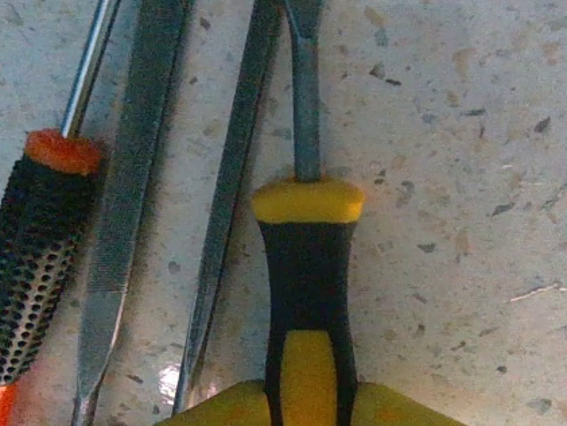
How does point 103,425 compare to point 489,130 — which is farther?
point 103,425

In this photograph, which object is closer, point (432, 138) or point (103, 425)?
point (432, 138)

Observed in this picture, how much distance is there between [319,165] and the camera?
0.08 metres

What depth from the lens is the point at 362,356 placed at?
9.3 centimetres

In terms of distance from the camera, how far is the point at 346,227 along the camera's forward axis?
80 millimetres

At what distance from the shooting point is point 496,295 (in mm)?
86

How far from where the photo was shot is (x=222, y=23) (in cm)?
8.3

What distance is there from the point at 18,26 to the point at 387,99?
0.203 feet

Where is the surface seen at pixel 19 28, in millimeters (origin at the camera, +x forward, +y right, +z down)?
(88, -44, -30)

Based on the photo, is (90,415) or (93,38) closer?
(93,38)

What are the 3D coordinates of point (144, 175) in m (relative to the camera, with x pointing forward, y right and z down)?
(0.088, -0.023, -0.006)

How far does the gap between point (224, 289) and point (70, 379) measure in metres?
0.04

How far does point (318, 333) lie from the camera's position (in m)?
0.08

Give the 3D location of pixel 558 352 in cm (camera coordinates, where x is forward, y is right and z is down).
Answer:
(8.7, 4.7, 2.4)

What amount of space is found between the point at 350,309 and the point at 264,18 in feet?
0.16

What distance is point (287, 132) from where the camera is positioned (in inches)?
3.36

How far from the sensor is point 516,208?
0.08 m

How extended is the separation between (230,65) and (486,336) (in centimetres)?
6.2

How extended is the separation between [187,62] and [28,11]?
0.091 ft

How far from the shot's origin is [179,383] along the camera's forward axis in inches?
3.91

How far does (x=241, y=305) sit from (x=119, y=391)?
1.25 inches
